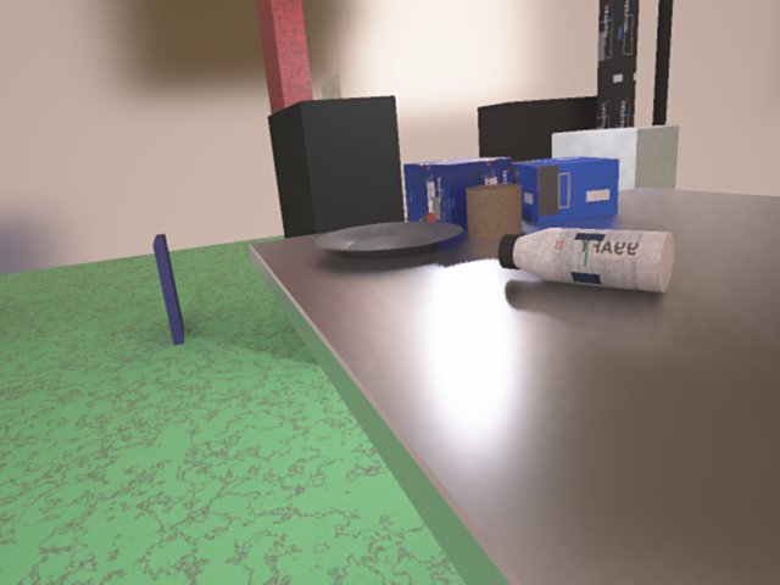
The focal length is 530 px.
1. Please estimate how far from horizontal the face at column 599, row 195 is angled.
90°.
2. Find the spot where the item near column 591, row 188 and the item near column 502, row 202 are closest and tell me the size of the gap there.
0.04 metres.
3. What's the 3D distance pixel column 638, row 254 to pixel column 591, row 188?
0.35 metres.
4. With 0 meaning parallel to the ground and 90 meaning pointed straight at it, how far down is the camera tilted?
16°.
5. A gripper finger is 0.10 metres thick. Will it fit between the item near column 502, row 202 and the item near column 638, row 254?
Yes.
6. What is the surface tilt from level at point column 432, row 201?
90°.
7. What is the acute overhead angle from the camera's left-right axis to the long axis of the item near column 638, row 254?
39°.
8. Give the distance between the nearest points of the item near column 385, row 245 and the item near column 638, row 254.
0.11 metres.
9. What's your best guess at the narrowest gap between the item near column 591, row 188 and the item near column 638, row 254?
0.25 metres.
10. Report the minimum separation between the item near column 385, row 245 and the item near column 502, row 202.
0.02 metres.
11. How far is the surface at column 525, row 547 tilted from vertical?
90°.
